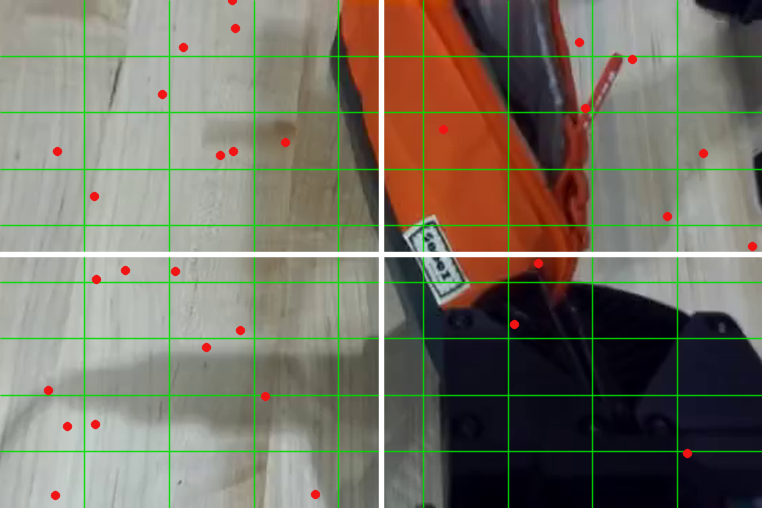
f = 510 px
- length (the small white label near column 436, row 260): 35 millimetres
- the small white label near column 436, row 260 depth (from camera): 213 millimetres
